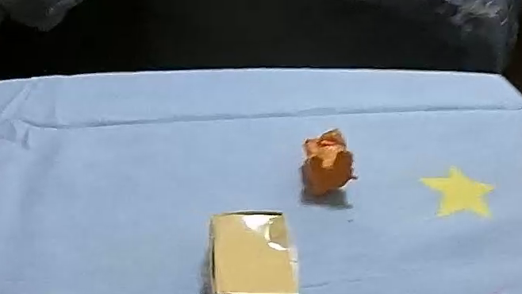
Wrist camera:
Compare the true physical dimensions of the crumpled orange wrapper and the small box @ <254, 265>. Which is smaller? Answer in JSON.
Answer:
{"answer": "crumpled orange wrapper"}
Relative to the crumpled orange wrapper @ <329, 162>, where is the small box @ <254, 265> along the camera's left/right, up/down and forward/back axes? Report lengths in cm. A rough figure will do. Use signs: + is right and up and forward. Answer in JSON.
Answer:
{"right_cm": -4, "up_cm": -4, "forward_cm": -6}
